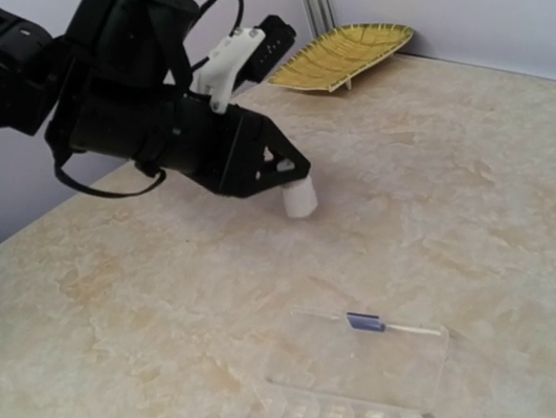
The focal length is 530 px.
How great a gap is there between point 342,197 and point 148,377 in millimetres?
256

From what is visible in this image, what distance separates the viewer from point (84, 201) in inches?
27.62

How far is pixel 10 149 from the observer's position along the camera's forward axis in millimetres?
698

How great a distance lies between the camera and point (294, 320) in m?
0.42

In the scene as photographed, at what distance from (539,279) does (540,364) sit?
7.8 centimetres

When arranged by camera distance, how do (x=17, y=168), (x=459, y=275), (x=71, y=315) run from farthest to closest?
1. (x=17, y=168)
2. (x=71, y=315)
3. (x=459, y=275)

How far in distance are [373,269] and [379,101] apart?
31.3 centimetres

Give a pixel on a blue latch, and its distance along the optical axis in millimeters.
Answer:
(364,322), 387 millimeters

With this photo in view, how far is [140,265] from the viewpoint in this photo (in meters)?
0.54

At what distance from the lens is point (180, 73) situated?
1.135 ft

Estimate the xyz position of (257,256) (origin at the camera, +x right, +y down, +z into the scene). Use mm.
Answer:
(-20, 44, 501)

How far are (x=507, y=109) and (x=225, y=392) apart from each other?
1.445 feet

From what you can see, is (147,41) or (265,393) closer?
(147,41)

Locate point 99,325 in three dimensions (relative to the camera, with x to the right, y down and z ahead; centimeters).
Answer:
(-16.8, 10.9, 48.4)

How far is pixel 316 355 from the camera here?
1.268ft

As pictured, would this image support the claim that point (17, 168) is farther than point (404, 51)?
No

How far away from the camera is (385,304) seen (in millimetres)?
407

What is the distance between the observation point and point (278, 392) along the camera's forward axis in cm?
37.0
